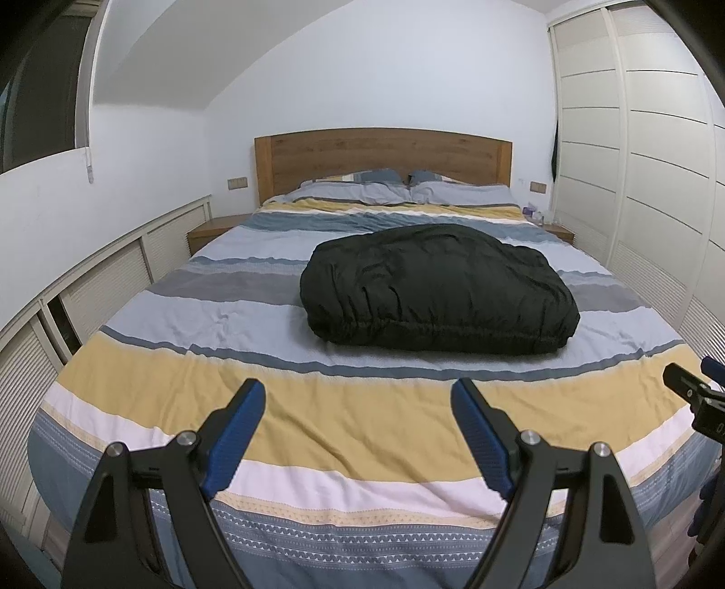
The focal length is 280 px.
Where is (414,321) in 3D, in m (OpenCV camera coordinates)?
(0.084, 0.025, 0.428)

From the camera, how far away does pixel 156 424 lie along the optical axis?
305 millimetres

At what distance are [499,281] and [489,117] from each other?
1.83 metres

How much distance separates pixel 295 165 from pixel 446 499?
78.44 inches

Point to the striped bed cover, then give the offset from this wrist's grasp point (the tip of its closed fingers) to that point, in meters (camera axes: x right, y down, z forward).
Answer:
(190,390), offset (-0.278, 0.104, 0.250)

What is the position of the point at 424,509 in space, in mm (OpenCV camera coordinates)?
(70, 223, 240)

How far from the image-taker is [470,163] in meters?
1.68

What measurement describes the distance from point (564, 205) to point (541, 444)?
2.37 meters

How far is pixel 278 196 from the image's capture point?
5.470 ft

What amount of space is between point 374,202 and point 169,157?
138.8 cm

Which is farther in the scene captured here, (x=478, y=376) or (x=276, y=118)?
(x=276, y=118)

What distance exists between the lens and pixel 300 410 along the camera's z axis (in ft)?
1.20

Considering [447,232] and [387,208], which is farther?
[387,208]

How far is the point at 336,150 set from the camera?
1.69 m

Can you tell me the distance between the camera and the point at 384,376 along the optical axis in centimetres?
42.7

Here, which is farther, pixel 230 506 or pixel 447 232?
pixel 447 232

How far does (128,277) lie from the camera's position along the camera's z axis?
1.12 m

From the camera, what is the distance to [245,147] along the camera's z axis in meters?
1.69
